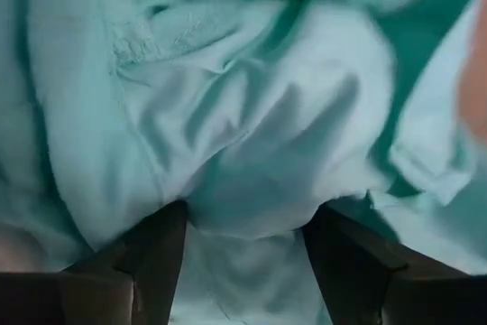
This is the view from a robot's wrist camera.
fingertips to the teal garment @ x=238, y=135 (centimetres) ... 3.3
